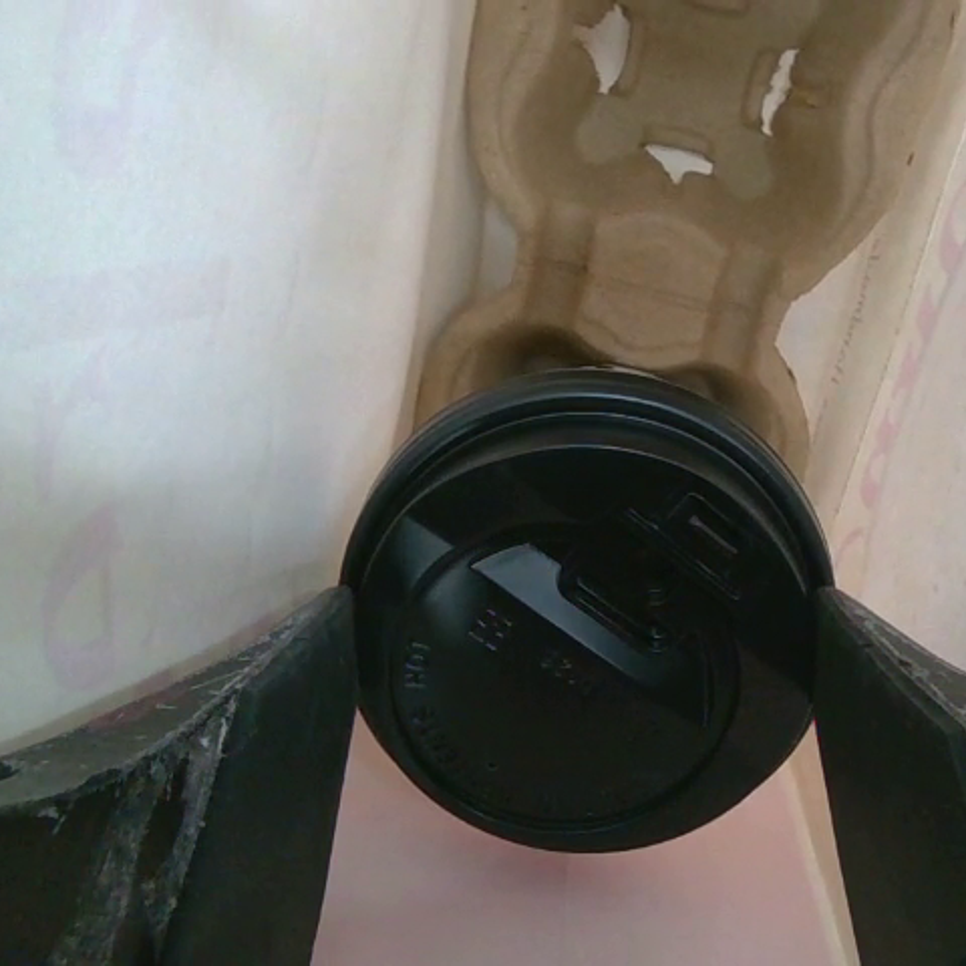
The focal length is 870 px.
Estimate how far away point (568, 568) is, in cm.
13.2
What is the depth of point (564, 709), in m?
0.137
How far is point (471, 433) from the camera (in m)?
0.133
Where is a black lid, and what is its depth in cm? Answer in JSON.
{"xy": [590, 562], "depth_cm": 13.2}
